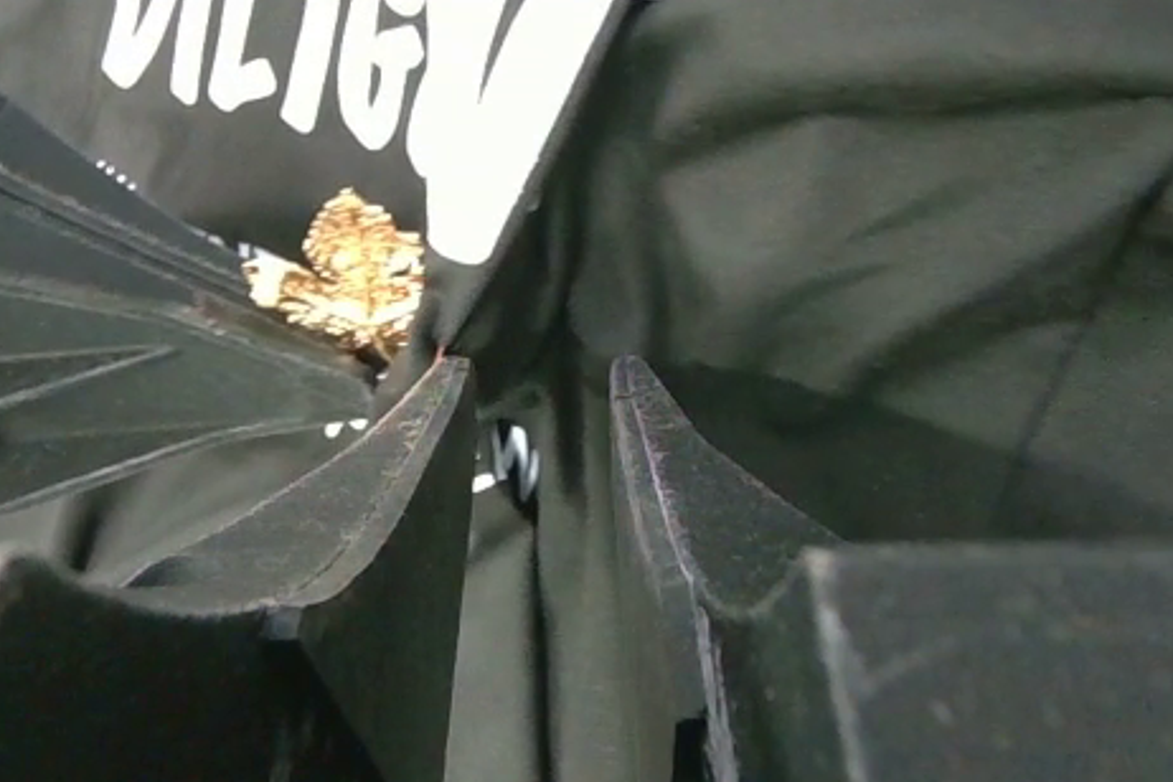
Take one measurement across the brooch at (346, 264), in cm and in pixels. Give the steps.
Physical size ≈ 2.5 cm
Edges: (309, 329), (381, 206)
Size in the image = √((381 - 309)² + (329 - 206)²) = 143 px
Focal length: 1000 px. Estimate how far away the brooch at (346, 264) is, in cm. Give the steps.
Depth = focal length × physical size / size in the image = 1000 × 2.5 / 143 = 17.5 cm
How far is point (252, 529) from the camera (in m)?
0.085
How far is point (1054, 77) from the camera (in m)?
0.112
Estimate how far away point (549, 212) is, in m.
0.167
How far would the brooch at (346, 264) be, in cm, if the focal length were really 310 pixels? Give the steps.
Depth = focal length × physical size / size in the image = 310 × 2.5 / 143 = 5.4 cm
